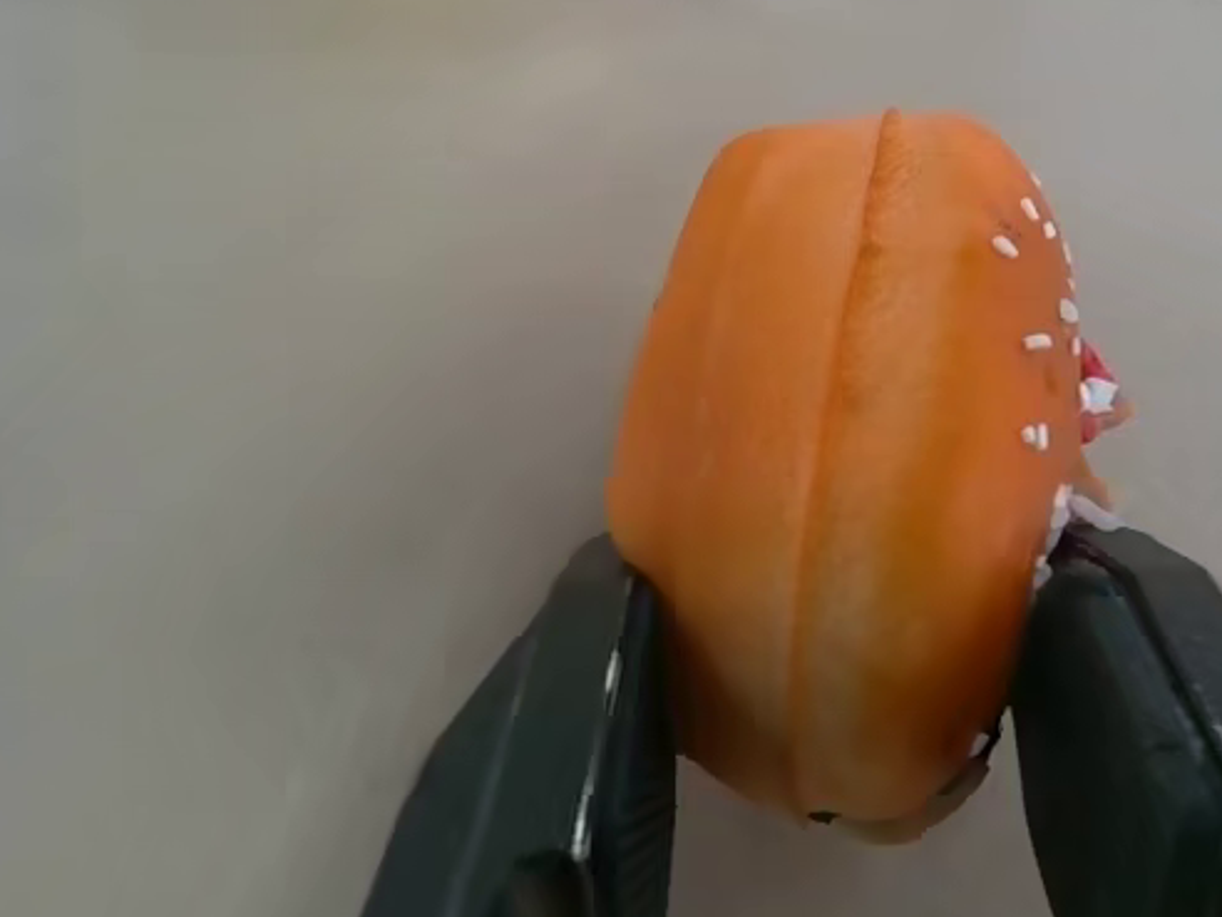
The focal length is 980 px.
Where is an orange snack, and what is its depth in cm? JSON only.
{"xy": [848, 463], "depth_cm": 6.9}
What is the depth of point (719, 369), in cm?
7.6
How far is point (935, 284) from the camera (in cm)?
7.4
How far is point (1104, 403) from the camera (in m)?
0.095
